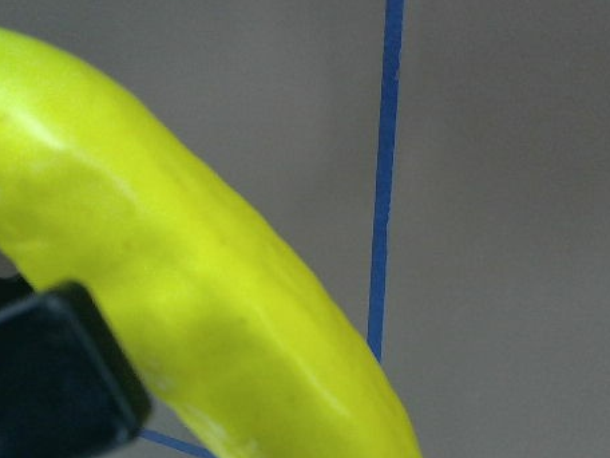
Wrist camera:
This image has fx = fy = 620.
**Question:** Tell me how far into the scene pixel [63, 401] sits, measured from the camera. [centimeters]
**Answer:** 8.7

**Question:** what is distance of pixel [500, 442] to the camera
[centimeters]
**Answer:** 36.9

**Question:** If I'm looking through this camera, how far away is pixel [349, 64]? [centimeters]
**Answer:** 35.6

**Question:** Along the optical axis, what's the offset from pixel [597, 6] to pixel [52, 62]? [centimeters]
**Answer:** -18.1

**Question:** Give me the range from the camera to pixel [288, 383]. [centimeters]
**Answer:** 10.6

